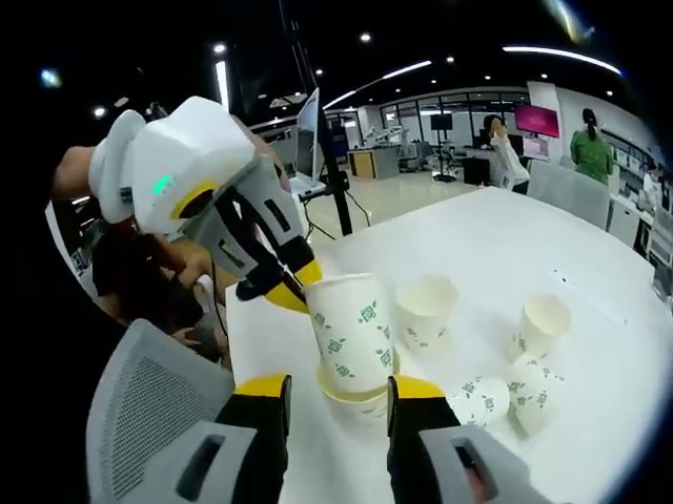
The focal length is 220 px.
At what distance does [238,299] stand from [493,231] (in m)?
0.668

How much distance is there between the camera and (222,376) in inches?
10.80

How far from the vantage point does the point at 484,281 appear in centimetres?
34.3

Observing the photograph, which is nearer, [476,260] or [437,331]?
[437,331]

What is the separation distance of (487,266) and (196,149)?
0.481 metres

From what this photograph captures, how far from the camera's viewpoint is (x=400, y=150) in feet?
14.361

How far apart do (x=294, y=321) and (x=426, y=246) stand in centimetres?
33.7

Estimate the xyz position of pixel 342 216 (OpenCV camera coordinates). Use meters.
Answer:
(0.015, -0.169, 0.698)

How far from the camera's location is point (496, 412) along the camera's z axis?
128mm

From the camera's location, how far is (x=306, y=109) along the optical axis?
51.0cm

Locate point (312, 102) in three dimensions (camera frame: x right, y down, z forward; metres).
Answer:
(-0.061, -0.415, 0.431)

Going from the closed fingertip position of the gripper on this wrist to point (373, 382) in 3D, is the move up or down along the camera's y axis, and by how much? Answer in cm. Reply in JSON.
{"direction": "down", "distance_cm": 2.7}

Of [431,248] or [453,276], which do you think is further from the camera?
[431,248]

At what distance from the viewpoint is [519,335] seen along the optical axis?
7.27 inches

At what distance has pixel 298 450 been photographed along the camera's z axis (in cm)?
17.8

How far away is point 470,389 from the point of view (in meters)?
0.150

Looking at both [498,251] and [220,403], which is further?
[498,251]

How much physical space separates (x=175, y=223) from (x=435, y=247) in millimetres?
496

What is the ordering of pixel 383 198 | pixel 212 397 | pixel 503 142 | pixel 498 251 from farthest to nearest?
1. pixel 383 198
2. pixel 503 142
3. pixel 498 251
4. pixel 212 397

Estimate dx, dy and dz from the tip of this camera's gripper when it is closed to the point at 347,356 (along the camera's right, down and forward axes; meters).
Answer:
(-0.004, 0.005, 0.016)

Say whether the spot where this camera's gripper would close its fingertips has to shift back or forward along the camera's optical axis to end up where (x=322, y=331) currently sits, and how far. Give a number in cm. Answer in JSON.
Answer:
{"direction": "forward", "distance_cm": 2.4}

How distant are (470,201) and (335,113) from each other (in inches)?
218.95

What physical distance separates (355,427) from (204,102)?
30.1 centimetres

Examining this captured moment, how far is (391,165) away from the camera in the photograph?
4.292m

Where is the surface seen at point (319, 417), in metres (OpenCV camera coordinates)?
(-0.021, 0.172, 0.213)

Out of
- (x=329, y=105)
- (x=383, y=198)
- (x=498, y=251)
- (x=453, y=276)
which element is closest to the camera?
(x=453, y=276)

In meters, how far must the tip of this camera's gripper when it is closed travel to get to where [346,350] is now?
0.017
